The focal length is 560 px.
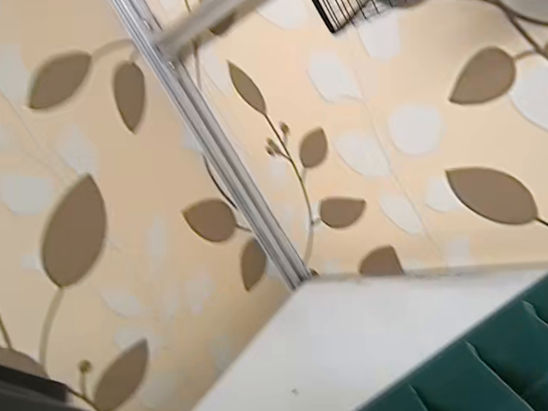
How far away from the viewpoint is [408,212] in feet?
2.448

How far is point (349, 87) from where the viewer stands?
704 millimetres

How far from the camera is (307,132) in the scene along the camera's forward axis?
0.801m

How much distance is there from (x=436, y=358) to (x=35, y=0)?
0.699 metres

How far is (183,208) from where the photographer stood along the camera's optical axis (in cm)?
91.3

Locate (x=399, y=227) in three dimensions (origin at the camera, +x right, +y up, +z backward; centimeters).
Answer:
(18.2, -3.1, -77.4)

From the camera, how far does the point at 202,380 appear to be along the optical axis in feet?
2.923

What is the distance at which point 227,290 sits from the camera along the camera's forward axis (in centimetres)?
94.2

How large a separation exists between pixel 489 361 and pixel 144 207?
1.894 ft

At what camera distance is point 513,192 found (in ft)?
2.039

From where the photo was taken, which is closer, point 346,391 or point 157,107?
point 346,391

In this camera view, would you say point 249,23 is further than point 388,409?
Yes

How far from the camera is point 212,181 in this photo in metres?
0.951

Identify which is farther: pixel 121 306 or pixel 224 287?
pixel 224 287

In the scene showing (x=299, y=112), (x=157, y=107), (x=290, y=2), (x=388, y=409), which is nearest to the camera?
(x=388, y=409)

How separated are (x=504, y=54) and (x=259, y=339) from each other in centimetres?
52.3

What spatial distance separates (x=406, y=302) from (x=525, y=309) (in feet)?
0.867

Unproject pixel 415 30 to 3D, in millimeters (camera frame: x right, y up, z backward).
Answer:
(156, 173, -602)

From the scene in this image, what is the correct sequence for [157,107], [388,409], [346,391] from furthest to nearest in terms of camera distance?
[157,107] > [346,391] > [388,409]

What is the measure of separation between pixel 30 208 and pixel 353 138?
43.9 cm

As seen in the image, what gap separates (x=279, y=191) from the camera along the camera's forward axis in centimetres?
91.8

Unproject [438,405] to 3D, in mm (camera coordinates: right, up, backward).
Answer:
(145, -163, -458)

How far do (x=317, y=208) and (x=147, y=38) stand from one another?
35.1 cm
